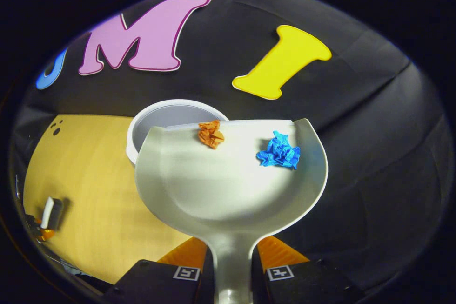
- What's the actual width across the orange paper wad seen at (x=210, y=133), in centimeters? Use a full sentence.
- For the orange paper wad seen at (x=210, y=133), the width is 2.9 centimeters.
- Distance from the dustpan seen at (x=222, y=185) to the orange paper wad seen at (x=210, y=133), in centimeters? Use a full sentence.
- The 3D distance between the orange paper wad seen at (x=210, y=133) and the dustpan seen at (x=222, y=185) comes to 7.3 centimeters.
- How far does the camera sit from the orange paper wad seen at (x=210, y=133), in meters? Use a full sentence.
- Along the camera's viewing axis, the orange paper wad seen at (x=210, y=133) is 0.177 meters out.
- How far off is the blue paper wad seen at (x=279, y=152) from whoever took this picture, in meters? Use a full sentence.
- The blue paper wad seen at (x=279, y=152) has a depth from the camera of 0.167 meters.
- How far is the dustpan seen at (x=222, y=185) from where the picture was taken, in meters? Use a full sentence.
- In camera coordinates, the dustpan seen at (x=222, y=185) has a depth of 0.165 meters.
